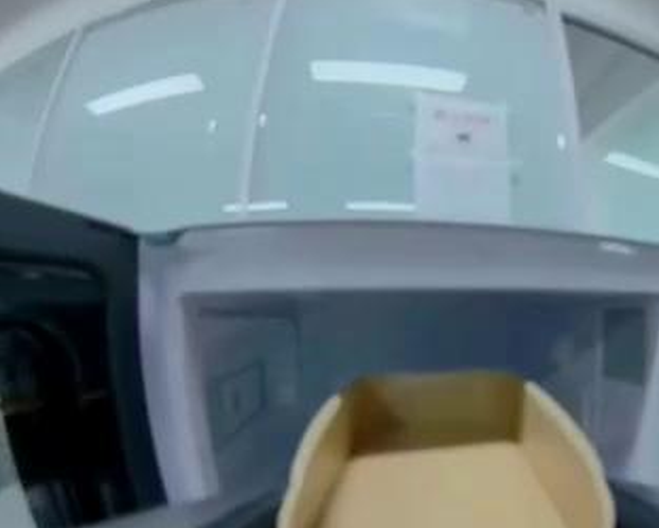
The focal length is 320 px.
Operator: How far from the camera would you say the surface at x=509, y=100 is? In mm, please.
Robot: 967 mm
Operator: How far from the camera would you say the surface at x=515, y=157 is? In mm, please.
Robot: 927 mm
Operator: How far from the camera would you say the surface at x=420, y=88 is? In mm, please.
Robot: 1014 mm
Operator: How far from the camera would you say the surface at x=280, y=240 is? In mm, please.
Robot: 152 mm
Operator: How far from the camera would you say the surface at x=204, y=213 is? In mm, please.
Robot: 1043 mm
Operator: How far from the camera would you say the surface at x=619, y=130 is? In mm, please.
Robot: 965 mm
